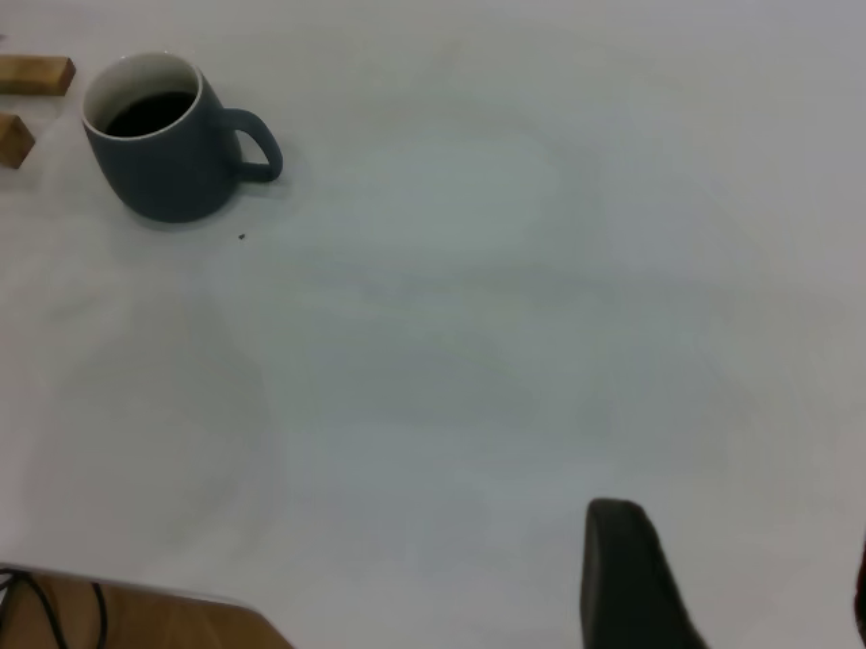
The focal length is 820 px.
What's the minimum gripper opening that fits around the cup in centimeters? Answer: 9.3
